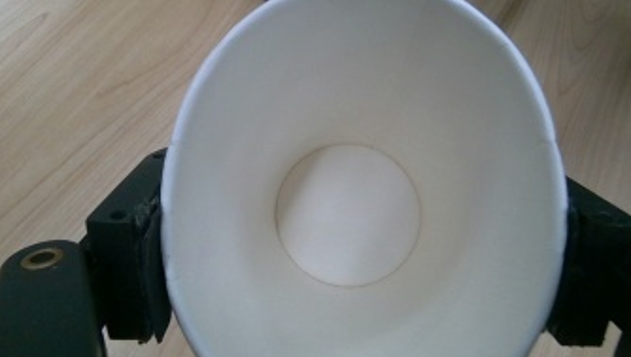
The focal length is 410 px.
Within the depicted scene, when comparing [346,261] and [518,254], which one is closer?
[518,254]

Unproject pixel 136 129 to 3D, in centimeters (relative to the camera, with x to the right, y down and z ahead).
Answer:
(-9.2, -2.5, 20.5)

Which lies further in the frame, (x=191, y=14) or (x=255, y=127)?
(x=191, y=14)

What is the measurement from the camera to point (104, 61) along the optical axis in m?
0.21

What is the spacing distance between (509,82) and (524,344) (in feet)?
0.15

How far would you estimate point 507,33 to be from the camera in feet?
0.93

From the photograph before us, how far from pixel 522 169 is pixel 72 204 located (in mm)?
186

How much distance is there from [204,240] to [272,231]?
0.156 feet

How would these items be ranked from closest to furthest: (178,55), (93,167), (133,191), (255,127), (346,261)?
(133,191), (255,127), (346,261), (93,167), (178,55)

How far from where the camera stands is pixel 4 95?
0.20m

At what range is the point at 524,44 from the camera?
0.28 meters

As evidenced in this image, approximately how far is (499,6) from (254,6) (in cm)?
17.4

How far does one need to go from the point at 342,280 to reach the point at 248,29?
84 mm

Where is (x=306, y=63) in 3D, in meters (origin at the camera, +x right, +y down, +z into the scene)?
(-0.002, -0.027, 0.094)

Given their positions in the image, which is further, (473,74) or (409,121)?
(409,121)

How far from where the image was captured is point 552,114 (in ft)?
0.87

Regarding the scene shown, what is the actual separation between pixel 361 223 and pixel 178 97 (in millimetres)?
133

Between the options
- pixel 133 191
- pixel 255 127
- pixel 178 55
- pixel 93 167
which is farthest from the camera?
pixel 178 55

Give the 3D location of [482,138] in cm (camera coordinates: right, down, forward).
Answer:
(3.6, -0.9, 8.9)

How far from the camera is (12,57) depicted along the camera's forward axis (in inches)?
8.03

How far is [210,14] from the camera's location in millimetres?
239

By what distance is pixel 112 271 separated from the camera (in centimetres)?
6.8

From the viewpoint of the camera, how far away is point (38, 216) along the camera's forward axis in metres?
0.18
